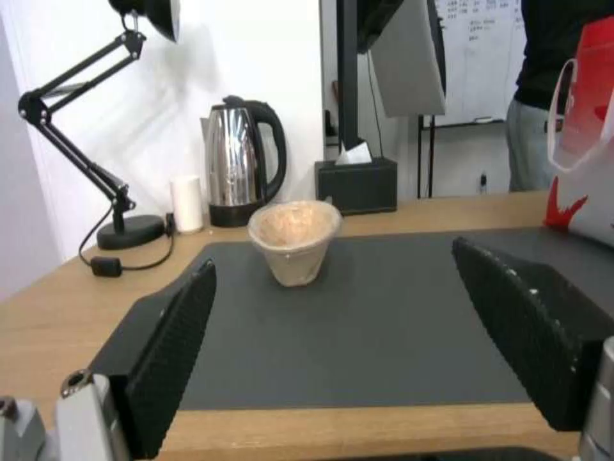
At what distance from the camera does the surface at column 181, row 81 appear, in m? around 0.836 meters
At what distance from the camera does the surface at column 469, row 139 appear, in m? around 2.838 meters
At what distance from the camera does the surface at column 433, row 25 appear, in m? around 1.671 meters
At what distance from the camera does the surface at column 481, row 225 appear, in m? around 0.659 meters
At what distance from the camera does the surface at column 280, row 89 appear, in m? around 0.832 meters
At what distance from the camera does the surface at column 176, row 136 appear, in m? around 0.870 meters
